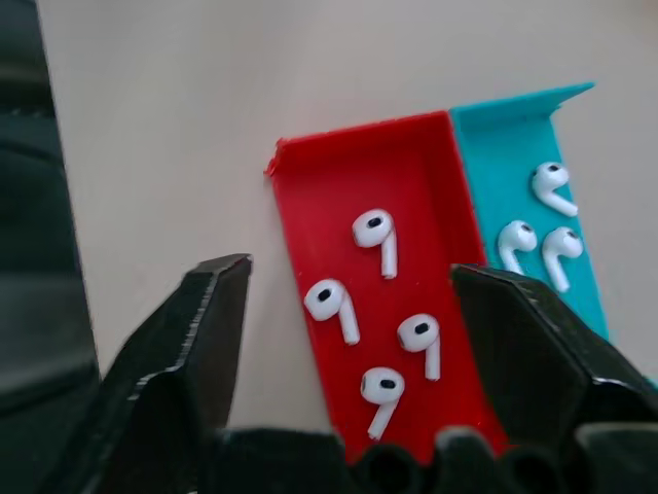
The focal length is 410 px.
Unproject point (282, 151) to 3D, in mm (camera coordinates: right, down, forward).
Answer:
(-16, -36, 155)

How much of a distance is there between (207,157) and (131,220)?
41 mm

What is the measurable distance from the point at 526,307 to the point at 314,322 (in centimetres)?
11.4

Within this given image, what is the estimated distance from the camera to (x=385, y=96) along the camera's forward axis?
18.9 centimetres

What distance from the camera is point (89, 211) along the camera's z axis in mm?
165

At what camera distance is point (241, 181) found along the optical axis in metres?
0.175

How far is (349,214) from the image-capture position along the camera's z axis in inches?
7.12

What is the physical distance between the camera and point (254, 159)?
0.177 meters

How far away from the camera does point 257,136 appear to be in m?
0.177

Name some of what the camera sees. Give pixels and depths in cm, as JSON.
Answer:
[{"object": "earbuds", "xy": [329, 298], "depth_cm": 16.8}]

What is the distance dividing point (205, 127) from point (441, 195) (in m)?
0.106

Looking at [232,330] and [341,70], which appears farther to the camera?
[341,70]

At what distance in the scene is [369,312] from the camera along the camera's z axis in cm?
18.0

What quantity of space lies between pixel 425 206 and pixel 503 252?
0.042 meters

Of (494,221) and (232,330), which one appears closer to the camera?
(232,330)

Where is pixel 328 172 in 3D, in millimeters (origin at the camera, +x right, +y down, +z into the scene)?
(2, -33, 180)

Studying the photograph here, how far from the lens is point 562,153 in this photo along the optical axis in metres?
0.201

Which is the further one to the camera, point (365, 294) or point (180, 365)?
point (365, 294)
